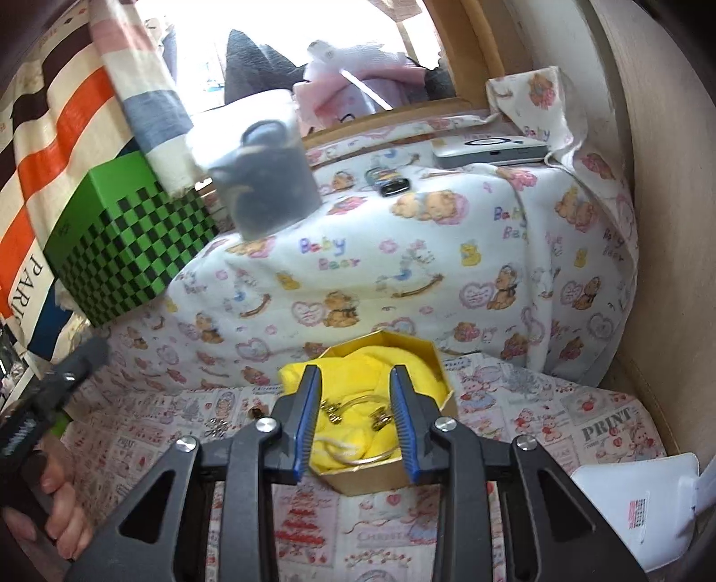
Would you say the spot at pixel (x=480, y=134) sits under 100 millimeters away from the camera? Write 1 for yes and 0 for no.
0
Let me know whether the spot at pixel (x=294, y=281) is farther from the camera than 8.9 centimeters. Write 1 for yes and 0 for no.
1
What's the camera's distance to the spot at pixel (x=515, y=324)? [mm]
210 millimeters
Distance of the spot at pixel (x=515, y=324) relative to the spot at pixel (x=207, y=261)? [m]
0.267 meters
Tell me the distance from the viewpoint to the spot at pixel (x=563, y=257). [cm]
16.6 centimeters
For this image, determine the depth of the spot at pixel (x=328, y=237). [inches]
6.9 inches
